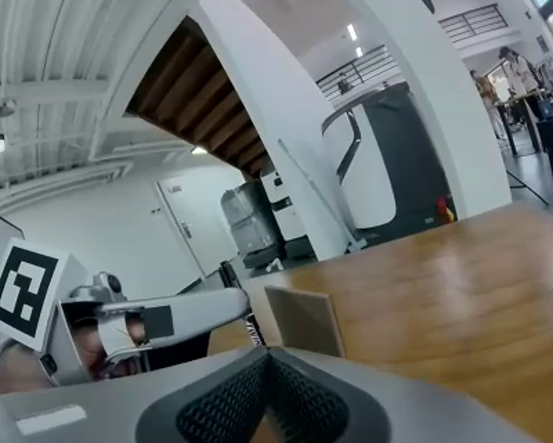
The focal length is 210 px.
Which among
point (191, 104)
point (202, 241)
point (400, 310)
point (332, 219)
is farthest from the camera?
point (202, 241)

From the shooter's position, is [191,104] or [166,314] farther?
[191,104]

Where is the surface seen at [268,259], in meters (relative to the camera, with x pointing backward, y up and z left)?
(-2.411, -0.446, 0.089)

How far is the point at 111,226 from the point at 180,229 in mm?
1128

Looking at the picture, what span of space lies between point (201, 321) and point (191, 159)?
4477 millimetres

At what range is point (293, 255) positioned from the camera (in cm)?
207.6

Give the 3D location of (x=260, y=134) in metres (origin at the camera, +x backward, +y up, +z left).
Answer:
(-1.241, 0.532, 0.095)

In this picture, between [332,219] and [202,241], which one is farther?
[202,241]

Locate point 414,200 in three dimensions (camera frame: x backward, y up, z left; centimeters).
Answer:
(-112.1, 13.8, -81.5)

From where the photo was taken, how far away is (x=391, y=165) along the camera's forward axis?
1148mm

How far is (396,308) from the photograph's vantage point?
29.1cm

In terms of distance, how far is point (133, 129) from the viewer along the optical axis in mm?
2257

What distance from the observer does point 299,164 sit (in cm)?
122.3

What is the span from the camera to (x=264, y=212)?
247.4 centimetres

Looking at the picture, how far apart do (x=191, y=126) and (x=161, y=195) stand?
1.441m

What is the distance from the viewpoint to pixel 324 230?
1.295 metres

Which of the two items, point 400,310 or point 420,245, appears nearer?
point 400,310

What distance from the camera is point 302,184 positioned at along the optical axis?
4.124 ft

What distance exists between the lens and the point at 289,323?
0.169m

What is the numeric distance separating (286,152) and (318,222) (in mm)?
458

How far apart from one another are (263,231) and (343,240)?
3.696 ft

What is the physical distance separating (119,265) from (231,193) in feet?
6.224

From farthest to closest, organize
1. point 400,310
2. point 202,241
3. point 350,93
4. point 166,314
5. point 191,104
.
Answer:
point 350,93, point 202,241, point 191,104, point 400,310, point 166,314
